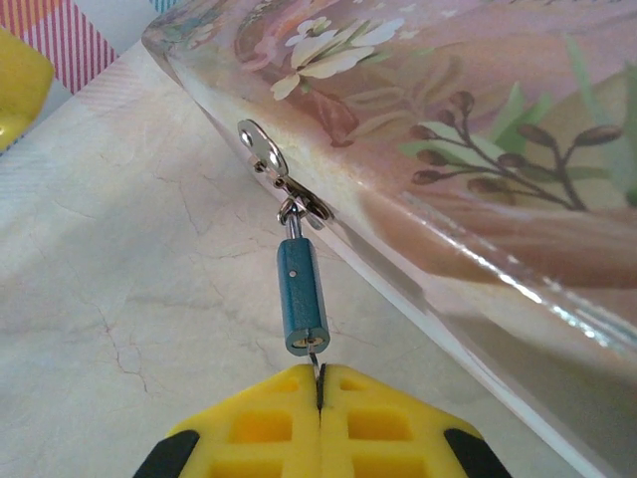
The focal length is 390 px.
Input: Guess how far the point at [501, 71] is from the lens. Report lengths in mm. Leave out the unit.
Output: 67
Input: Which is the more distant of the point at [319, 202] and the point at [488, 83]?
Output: point at [319, 202]
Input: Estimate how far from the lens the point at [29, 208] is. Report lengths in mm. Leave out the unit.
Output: 343
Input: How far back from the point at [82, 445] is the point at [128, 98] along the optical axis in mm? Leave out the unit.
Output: 242
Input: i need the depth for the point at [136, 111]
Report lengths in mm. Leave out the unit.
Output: 372
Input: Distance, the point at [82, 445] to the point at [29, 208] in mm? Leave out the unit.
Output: 263
